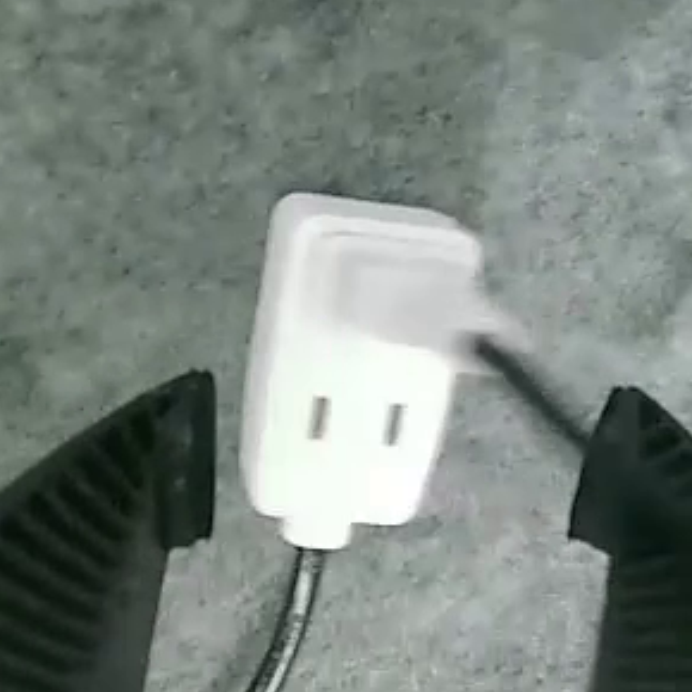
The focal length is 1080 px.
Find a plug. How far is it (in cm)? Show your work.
Position in the image: (371, 304)
Opposite edges: (251, 362), (452, 390)
Span in the image = √((452 − 251)² + (390 − 362)²) = 203 px
Physical span ≈ 3.2 cm
Distance = focal length × physical span / span in the image = 1080 × 3.2 / 203 = 17.0 cm
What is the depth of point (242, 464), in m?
0.18
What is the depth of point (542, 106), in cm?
17.7
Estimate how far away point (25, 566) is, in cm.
9.7
